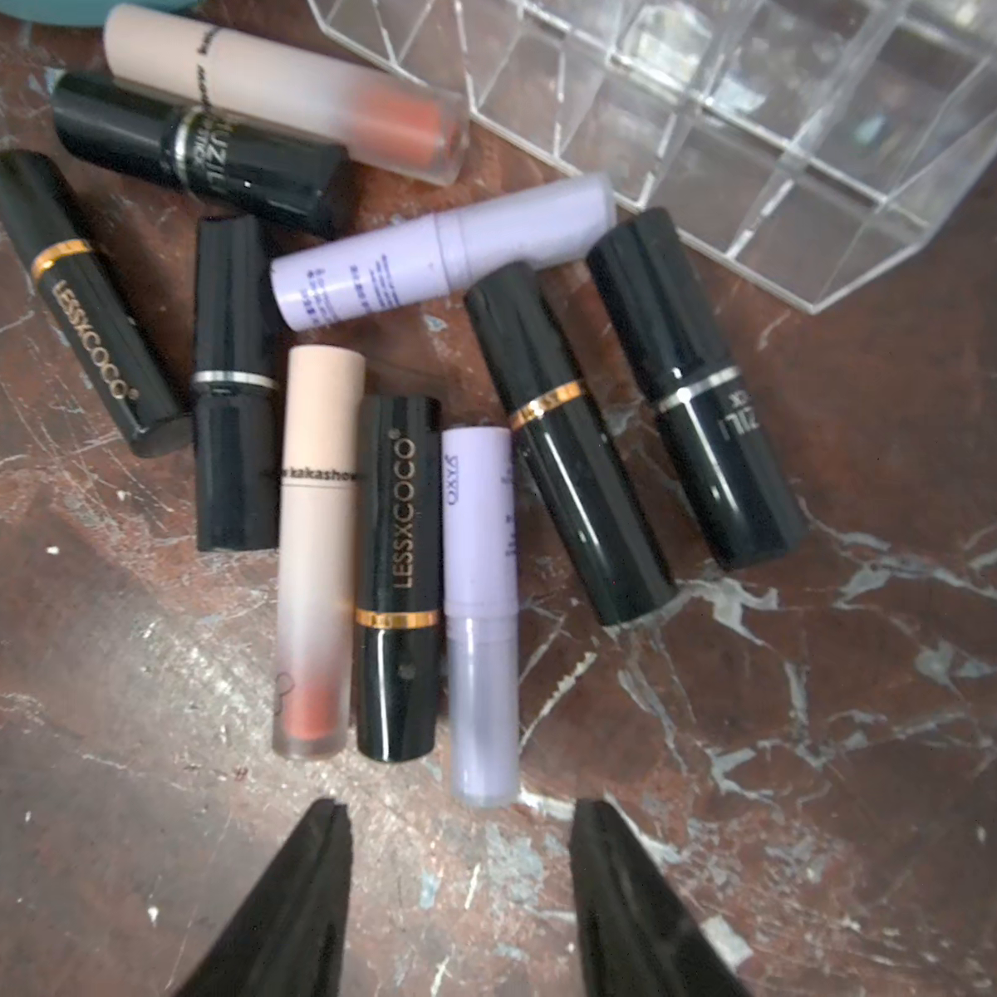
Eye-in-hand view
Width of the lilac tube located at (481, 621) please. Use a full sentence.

A grasp on the lilac tube located at (481, 621) requires a jaw opening of about 17 millimeters.

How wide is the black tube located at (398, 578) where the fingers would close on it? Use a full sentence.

The width of the black tube located at (398, 578) is 20 millimeters.

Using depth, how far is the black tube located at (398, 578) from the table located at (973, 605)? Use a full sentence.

The real-world distance between the black tube located at (398, 578) and the table is approximately 133 millimeters.

